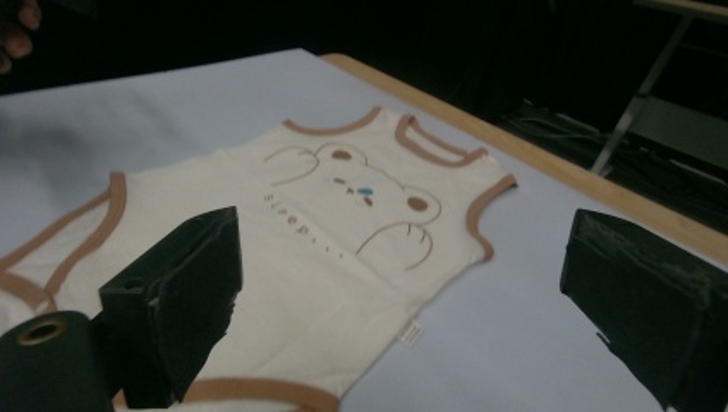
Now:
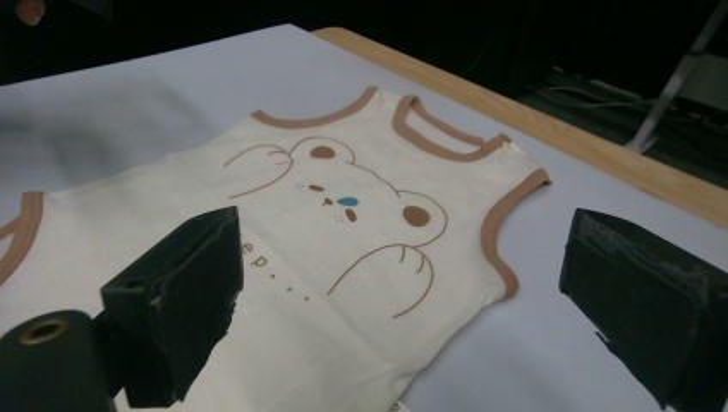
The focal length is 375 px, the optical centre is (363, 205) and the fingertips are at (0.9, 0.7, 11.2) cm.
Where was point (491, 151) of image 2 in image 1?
[473, 161]
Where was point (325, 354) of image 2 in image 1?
[357, 290]
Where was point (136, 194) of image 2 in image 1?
[199, 179]
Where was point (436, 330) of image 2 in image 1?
[436, 278]
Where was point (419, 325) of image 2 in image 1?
[424, 274]
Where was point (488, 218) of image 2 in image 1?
[471, 208]
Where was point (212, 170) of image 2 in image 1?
[255, 164]
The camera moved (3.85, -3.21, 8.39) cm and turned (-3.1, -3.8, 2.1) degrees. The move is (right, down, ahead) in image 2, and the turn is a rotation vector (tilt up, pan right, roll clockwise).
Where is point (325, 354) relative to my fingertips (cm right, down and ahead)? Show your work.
In image 1: (357, 290)
Lens distortion: small
Corrected for the turn = (357, 290) rotated by (3.1, 3.8, -2.1) degrees = (385, 269)
Disparity in y = 269 - 354 = -85 px
Pixels from centre = 269 - 205 = 64 px
Depth = (focal length * move down - pixels from centre * move ahead) / disparity = (375 * (-3.21) - 64 * 8.39) / (-85) = (-1203.75 - 536.96) / (-85) = -1740.71 / (-85) = 20.5 cm
Right of the camera = (x - centre x) * depth / focal length = (325 - 363) * 20.5 / 375 = -2.1 cm
Down from the camera = (y - centre y) * depth / focal length = (354 - 205) * 20.5 / 375 = 8.1 cm
Offset = (right, down, depth) - fingertips = (-2.1, 8.1, 20.5) - (0.9, 0.7, 11.2) = (-3.0, 7.4, 9.3) cm
Would closing now pinch that exact spot? no
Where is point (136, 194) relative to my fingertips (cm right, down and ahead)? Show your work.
In image 1: (199, 179)
Lens distortion: small
Corrected for the turn = (199, 179) rotated by (3.1, 3.8, -2.1) degrees = (226, 165)
Disparity in x = 226 - 136 = 90 px
Pixels from centre = 226 - 363 = -137 px
Depth = (focal length * move right - pixels from centre * move ahead) / disparity = (375 * 3.85 - (-137) * 8.39) / 90 = (1443.75 - (-1149.43)) / 90 = 2593.18 / 90 = 28.8 cm
Right of the camera: about -17.6 cm
Down from the camera: about -0.8 cm
Offset = (right, down, depth) - fingertips = (-17.6, -0.8, 28.8) - (0.9, 0.7, 11.2) = (-18.5, -1.5, 17.6) cm
Would closing now pinch that exact spot? no
